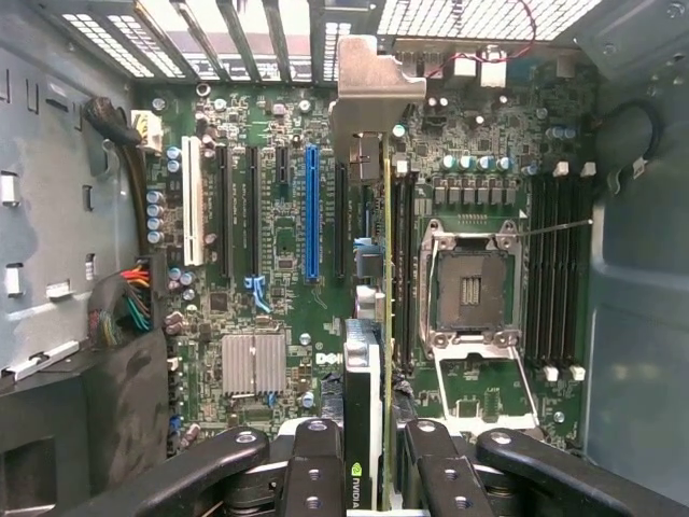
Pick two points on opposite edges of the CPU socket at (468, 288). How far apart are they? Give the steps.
Physical span ≈ 8.0 cm
Endpoints: (468, 341), (470, 232)
Span in pixels = √((470 − 468)² + (341 − 232)²) = 109 px
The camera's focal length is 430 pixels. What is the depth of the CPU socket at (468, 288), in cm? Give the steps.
Distance = focal length × physical span / span in pixels = 430 × 8.0 / 109 = 31.6 cm
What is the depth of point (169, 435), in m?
0.303
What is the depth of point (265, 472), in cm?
9.3
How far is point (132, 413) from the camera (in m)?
0.230
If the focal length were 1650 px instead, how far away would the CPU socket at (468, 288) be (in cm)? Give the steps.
Distance = focal length × physical span / span in pixels = 1650 × 8.0 / 109 = 121.1 cm
